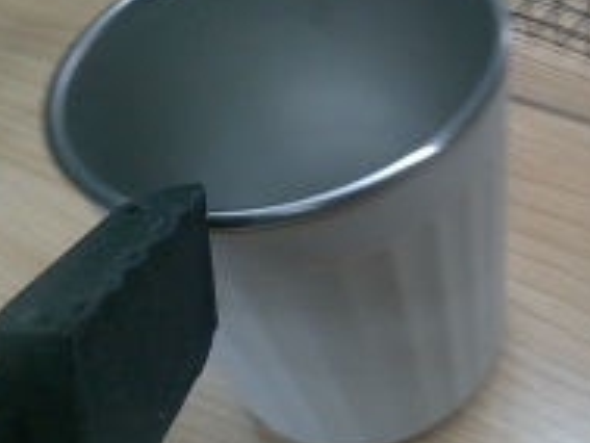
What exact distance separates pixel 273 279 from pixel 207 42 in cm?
7.1

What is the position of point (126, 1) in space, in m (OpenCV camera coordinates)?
(-0.035, -0.047, 0.150)

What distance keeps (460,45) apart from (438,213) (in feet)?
0.16

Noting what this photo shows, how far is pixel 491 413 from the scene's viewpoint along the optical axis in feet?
0.58

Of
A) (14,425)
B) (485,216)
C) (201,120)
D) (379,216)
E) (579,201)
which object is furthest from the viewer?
(579,201)

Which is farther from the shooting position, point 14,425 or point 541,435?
point 541,435

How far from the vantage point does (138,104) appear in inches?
6.16

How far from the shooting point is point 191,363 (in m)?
0.09

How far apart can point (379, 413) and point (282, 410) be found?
2.3cm

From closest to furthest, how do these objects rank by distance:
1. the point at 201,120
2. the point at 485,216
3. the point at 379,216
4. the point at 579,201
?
the point at 379,216
the point at 485,216
the point at 201,120
the point at 579,201

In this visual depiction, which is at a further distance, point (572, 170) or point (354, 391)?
point (572, 170)

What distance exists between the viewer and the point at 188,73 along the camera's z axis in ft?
0.54

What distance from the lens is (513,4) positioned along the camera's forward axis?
0.28m

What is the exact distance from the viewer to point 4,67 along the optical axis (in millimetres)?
343

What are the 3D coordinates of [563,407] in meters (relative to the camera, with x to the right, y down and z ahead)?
(0.071, 0.050, 0.173)

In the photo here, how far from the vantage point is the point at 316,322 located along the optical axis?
130mm

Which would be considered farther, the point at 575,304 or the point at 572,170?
the point at 572,170

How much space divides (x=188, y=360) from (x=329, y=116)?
0.11m

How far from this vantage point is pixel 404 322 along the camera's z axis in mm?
136

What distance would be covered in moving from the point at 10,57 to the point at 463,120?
0.962 feet

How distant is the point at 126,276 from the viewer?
0.07m

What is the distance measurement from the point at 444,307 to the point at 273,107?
7.1cm

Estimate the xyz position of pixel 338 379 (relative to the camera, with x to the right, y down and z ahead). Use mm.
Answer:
(10, 33, 147)
